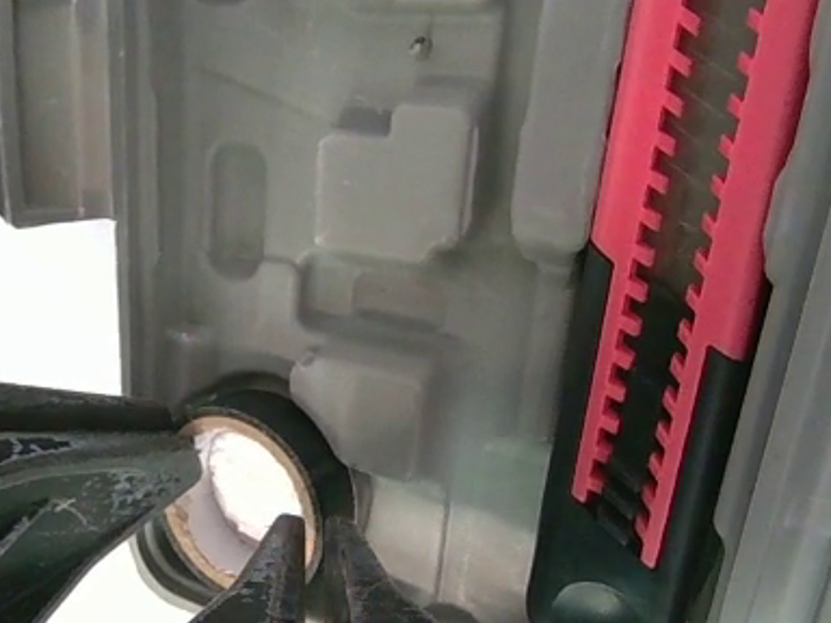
**Question:** If we cropped this photo down to only its right half, would the red-and-black cutter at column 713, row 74 still be in it?
**Answer:** Yes.

**Question:** Would the centre of the photo get closer to the red-and-black cutter if the red-and-black cutter were nudged slightly rightward?
**Answer:** No.

